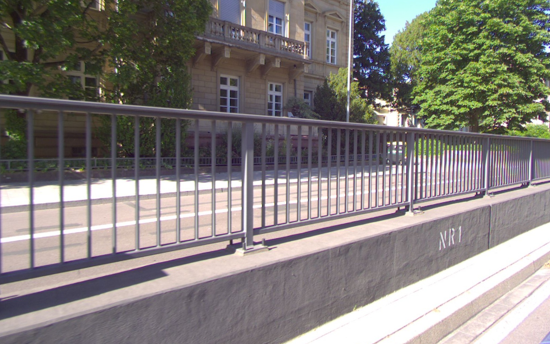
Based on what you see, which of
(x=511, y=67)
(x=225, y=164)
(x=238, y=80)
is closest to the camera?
(x=225, y=164)

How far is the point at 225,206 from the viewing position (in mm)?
7461

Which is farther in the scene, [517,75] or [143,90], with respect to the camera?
[517,75]

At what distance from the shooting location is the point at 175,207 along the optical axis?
291 inches

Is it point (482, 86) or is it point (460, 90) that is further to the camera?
point (460, 90)

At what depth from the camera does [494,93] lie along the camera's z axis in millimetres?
23068

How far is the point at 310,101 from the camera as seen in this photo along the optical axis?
18693 millimetres

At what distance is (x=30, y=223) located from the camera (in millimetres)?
5792

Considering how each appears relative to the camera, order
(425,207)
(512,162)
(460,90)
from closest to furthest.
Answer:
(512,162) → (425,207) → (460,90)

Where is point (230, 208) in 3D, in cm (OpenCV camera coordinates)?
(-92, 72, 733)

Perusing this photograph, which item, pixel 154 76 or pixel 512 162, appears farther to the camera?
pixel 154 76

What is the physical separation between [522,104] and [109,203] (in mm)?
24873

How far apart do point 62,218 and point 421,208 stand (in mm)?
6974

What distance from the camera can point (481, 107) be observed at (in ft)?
84.2

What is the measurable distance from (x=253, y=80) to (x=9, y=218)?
13.2m

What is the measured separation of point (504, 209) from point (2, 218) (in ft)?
26.8

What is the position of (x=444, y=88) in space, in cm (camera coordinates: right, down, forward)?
(1239, -582, 2516)

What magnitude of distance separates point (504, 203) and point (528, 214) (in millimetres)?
1340

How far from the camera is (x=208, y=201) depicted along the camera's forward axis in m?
7.96

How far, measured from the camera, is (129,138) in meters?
11.6

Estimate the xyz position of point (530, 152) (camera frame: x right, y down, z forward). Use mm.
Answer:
(5227, -387, 7085)

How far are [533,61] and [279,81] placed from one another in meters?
16.6

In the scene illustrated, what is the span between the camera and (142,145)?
2.18 metres
